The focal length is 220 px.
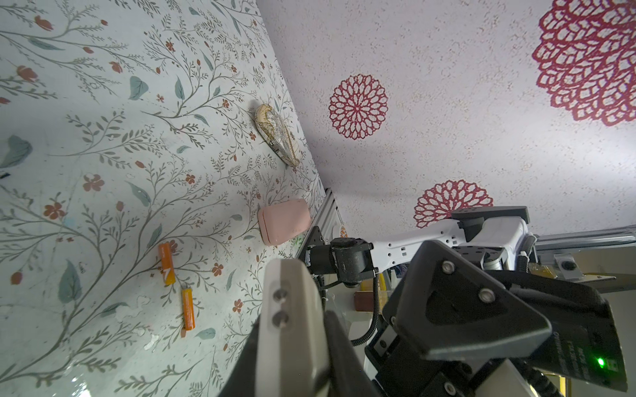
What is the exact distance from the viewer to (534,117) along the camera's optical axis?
53.3 cm

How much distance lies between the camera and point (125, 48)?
263 millimetres

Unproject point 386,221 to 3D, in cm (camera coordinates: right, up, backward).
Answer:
(30.7, -8.3, -78.2)

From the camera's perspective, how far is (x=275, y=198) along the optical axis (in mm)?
473

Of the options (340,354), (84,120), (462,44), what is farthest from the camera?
(462,44)

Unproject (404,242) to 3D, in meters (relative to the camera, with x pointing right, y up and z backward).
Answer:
(0.213, -0.088, -0.449)

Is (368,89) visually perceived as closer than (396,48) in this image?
No

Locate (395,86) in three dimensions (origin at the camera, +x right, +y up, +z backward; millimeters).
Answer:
(263, 282, -607)

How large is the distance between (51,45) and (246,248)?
0.999 ft

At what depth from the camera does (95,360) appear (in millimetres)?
188

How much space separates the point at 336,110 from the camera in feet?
2.244

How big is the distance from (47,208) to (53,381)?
0.408 ft

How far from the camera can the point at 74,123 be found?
0.680 feet

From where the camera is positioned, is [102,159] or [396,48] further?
[396,48]

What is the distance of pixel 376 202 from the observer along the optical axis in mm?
766

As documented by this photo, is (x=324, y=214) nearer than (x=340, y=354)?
No

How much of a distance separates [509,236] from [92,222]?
1.695 ft

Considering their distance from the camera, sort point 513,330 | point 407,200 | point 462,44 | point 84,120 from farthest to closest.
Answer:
point 407,200, point 462,44, point 84,120, point 513,330

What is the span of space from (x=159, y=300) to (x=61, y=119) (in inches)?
7.33

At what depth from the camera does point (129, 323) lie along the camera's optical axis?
214 millimetres

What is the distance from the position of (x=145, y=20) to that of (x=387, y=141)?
1.983 ft

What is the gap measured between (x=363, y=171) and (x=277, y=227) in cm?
43.4

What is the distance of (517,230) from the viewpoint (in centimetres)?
34.4
